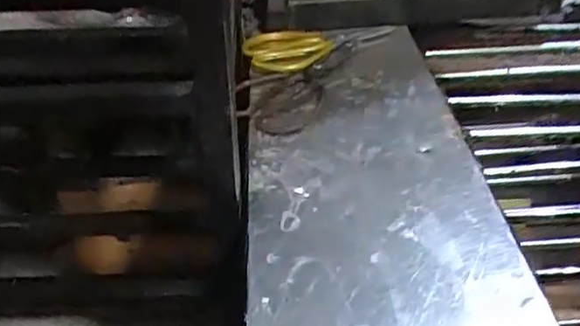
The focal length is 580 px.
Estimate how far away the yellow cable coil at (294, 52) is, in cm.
68.1
